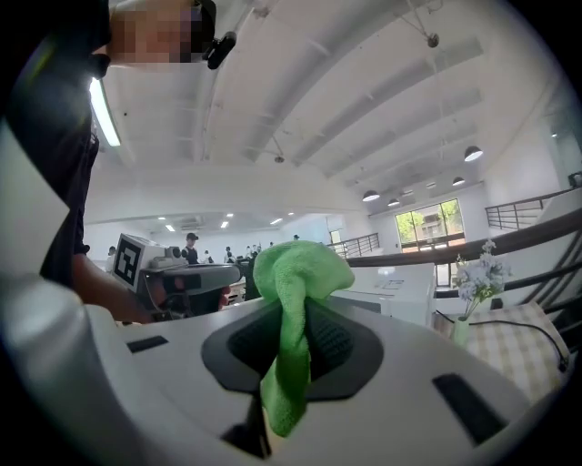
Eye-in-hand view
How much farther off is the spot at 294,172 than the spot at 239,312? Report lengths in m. Approx. 3.83 m.
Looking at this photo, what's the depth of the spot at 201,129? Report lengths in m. Approx. 1.81 m.
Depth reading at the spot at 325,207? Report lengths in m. Approx. 4.53 m.
